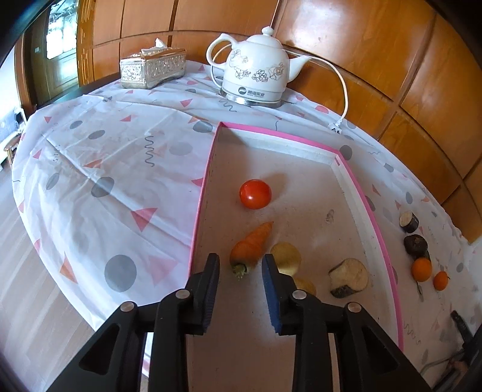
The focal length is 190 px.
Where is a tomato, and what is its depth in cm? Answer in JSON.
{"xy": [255, 192], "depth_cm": 16.5}
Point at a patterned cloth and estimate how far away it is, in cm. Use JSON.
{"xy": [109, 166], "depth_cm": 18.0}
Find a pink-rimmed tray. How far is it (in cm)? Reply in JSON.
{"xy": [318, 208], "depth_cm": 20.1}
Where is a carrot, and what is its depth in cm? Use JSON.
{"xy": [246, 252], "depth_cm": 13.0}
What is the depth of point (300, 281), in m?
0.123
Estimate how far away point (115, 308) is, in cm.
10.5
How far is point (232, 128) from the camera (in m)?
0.229
